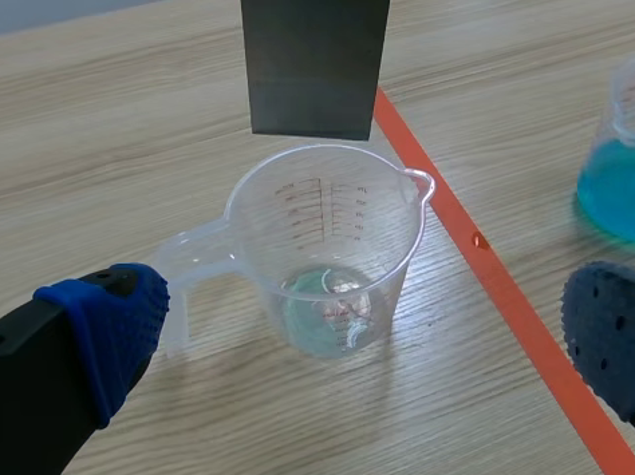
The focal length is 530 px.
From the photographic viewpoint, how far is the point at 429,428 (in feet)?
0.89

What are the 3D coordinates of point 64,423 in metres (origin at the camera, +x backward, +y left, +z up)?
(-0.085, 0.042, -0.031)

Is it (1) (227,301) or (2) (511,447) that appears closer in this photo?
(2) (511,447)

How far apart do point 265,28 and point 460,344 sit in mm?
232

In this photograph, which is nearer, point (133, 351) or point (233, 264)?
point (133, 351)

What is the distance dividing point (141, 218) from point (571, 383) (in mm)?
288

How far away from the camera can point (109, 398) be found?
0.10m

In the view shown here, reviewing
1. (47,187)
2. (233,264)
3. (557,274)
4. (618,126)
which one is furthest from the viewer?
(47,187)

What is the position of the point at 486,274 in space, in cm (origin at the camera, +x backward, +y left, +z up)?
(-32.5, -10.5, -2.3)

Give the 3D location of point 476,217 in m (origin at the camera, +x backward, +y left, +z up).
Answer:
(-0.353, -0.107, 0.013)

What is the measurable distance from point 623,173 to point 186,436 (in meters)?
0.28

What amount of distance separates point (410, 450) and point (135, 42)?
42.8 centimetres

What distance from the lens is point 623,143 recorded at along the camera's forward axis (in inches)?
11.44

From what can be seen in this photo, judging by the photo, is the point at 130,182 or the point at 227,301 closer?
the point at 227,301

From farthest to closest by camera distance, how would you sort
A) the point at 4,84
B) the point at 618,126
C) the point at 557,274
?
1. the point at 4,84
2. the point at 557,274
3. the point at 618,126

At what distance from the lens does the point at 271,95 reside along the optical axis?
0.12 m

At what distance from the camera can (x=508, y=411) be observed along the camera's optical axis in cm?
27.3

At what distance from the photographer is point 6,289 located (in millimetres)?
334

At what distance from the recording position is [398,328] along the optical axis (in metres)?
0.31

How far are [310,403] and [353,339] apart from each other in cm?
4.2

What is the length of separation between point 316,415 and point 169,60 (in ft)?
1.13

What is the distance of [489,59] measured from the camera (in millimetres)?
458

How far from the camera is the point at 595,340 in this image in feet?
0.31
